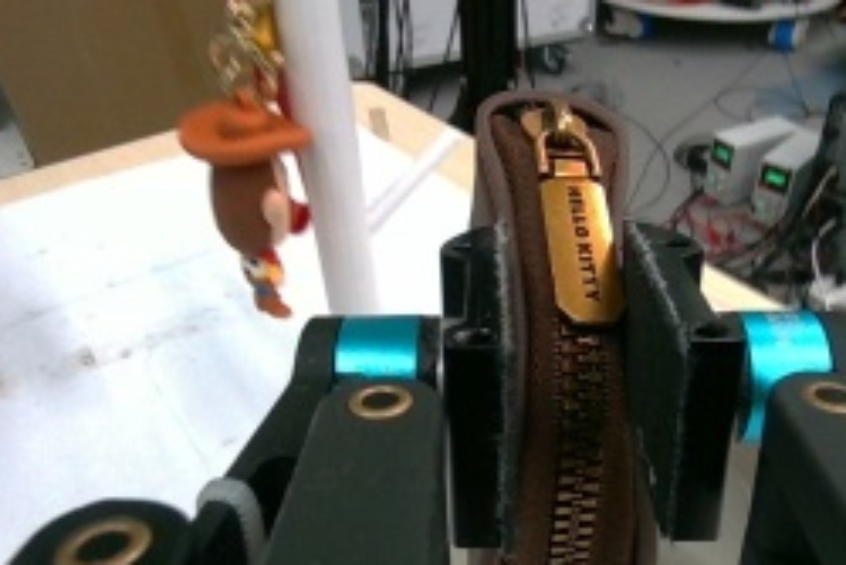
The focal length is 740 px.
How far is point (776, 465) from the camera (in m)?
0.07
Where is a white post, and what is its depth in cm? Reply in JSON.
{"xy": [336, 160], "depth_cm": 24.2}
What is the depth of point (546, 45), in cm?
250.1
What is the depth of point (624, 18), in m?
2.63
